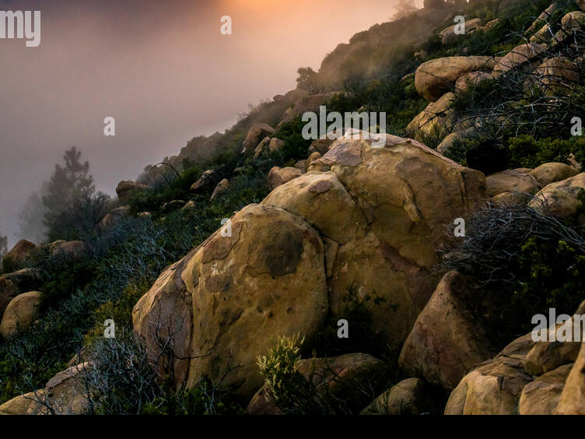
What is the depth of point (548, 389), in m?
2.81
